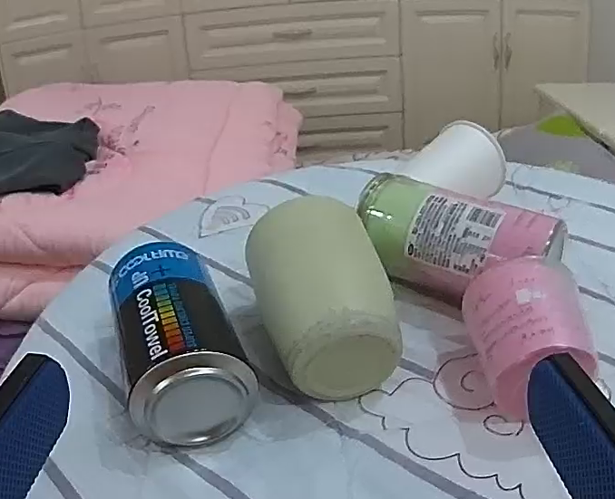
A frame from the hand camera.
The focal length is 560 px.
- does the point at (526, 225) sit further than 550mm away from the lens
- no
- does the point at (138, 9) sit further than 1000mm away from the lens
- yes
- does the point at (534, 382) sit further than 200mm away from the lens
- no
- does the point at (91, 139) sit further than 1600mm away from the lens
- no
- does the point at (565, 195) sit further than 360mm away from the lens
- yes
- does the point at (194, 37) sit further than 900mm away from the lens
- yes
